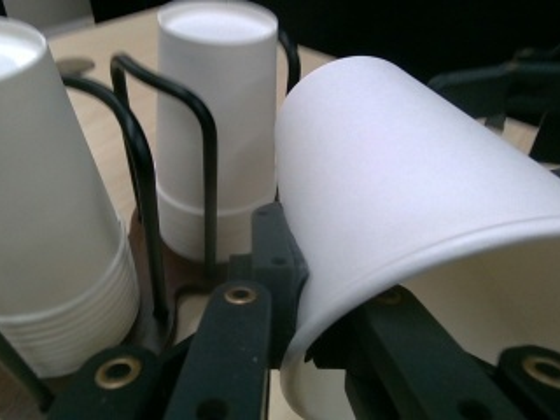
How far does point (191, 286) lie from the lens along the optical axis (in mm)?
222

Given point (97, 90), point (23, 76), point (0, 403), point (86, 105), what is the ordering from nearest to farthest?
point (23, 76) < point (97, 90) < point (0, 403) < point (86, 105)

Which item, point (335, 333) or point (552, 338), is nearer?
point (335, 333)

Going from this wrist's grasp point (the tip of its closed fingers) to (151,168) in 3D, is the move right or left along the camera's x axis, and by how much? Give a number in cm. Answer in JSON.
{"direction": "left", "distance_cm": 4.9}

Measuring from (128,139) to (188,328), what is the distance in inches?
4.89

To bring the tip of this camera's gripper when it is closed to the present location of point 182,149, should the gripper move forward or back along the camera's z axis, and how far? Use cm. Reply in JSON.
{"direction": "forward", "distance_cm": 6.9}

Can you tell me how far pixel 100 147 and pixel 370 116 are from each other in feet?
0.944

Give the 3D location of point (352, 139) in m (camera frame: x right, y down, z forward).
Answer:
(0.017, -0.017, 0.093)

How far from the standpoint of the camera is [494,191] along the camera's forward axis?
0.224ft

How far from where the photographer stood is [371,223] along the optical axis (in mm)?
74

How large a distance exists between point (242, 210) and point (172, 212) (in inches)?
1.57

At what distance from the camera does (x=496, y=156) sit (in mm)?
78

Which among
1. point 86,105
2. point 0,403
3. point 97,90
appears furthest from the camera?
point 86,105

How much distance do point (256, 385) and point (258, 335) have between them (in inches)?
0.41

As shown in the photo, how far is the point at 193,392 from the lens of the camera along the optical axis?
49 mm

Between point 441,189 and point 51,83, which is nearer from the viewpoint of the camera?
point 441,189

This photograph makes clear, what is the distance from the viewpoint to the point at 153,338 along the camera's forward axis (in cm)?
19.4

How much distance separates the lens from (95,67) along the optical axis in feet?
1.392

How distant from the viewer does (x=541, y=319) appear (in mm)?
115

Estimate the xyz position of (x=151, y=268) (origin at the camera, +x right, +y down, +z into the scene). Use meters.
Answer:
(-0.060, 0.027, 0.172)

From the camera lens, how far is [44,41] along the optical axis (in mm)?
113

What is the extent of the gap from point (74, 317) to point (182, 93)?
4.04 inches

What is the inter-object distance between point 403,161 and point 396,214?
14 mm

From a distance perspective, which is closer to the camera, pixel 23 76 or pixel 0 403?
pixel 23 76

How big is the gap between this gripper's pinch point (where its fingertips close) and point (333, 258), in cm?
3.8

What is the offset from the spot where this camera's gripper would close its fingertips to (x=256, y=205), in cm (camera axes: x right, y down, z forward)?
(-1.6, -0.9, 10.3)

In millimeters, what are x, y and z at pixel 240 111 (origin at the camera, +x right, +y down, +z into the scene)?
(-18, -45, 172)
